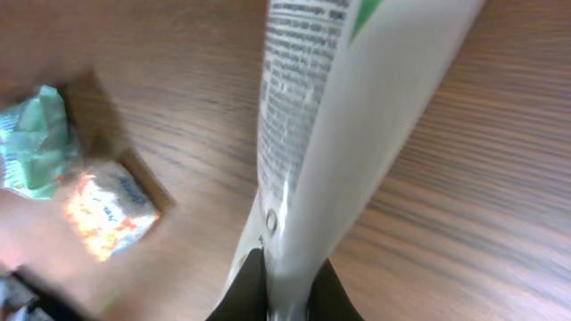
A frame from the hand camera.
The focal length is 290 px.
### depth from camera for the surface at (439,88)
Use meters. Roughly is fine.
approximately 0.10 m

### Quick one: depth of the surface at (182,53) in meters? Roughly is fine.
approximately 0.14 m

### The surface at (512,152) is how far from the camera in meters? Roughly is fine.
approximately 0.09 m

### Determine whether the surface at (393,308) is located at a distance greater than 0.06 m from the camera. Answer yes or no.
yes

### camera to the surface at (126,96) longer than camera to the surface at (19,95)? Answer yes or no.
no

